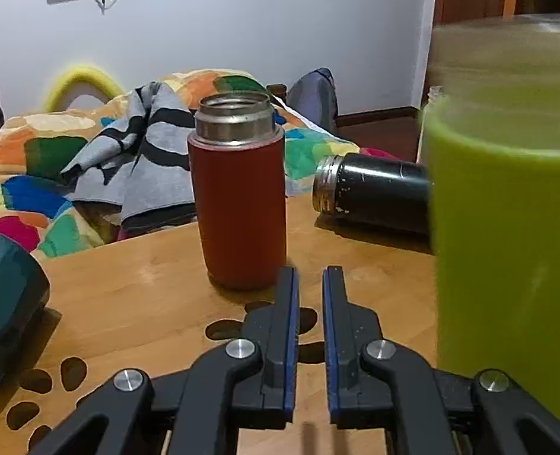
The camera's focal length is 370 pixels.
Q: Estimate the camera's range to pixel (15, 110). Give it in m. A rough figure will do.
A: 1.3 m.
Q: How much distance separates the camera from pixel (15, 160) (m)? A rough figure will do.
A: 0.6 m.
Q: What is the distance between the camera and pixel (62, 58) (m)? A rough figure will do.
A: 1.3 m.
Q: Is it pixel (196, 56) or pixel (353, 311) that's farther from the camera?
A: Pixel (196, 56).
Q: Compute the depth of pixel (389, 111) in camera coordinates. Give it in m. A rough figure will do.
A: 2.4 m.
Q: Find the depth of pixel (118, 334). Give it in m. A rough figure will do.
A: 0.2 m.
